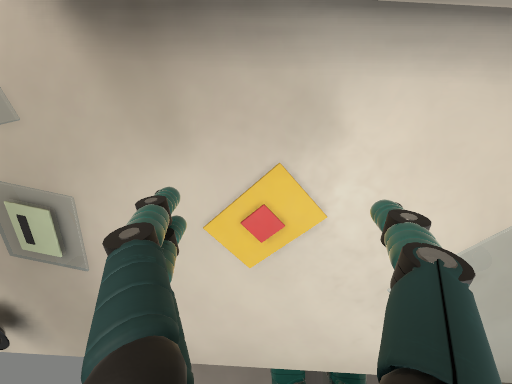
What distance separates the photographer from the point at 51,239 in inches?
9.87

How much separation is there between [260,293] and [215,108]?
0.864 ft

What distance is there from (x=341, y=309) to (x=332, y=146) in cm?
25.4

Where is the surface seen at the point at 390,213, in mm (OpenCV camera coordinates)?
(75, 12, 100)

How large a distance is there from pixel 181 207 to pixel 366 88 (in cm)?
23.4

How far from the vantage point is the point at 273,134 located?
0.186 meters

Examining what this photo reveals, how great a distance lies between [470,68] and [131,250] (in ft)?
0.905

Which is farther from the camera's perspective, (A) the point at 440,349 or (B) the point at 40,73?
(B) the point at 40,73

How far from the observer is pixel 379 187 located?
201mm

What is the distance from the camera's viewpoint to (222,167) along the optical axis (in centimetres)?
20.3

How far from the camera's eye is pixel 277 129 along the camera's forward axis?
0.603ft

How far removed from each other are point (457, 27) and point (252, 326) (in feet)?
1.424

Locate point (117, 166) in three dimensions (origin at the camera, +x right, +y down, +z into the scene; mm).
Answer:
(-162, -30, 211)

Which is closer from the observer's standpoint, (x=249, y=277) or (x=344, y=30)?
(x=344, y=30)

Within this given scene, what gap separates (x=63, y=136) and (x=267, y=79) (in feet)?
0.759

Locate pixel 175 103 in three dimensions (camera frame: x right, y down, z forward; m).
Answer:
(-0.081, -0.089, 0.180)

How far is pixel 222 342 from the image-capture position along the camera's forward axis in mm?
334

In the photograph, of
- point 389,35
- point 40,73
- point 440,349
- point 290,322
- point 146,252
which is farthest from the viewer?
point 290,322

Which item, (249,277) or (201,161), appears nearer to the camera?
(201,161)

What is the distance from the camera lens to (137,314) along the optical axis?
0.137ft

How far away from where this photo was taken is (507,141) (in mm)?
175

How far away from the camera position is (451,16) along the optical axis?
0.143 metres

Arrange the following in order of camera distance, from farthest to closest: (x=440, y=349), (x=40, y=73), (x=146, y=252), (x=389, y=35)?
(x=40, y=73)
(x=389, y=35)
(x=146, y=252)
(x=440, y=349)
